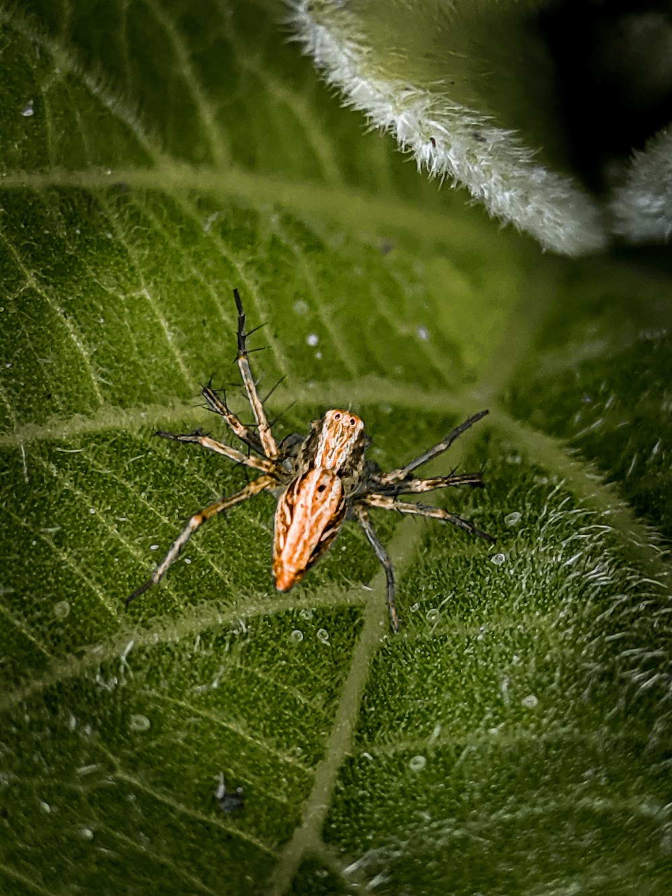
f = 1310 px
how far is the point at (494, 56) from the spider near (314, 483) in real life
I need it in mm. Digits only.

18

Estimate the distance between the camera and the spider near (314, 483). I need it in mm. Digits only.

53

Where along the depth axis is the point at (477, 379), counting from the camera, in mm? Digits only.

51

From where this photo was taken, how far away is the point at (494, 56), in mm? Digits only.

49

What is the depth value of the point at (406, 587), in mm? Digits only.

50

From the camera, how far is the point at (158, 497), in mm? Digits only.

51

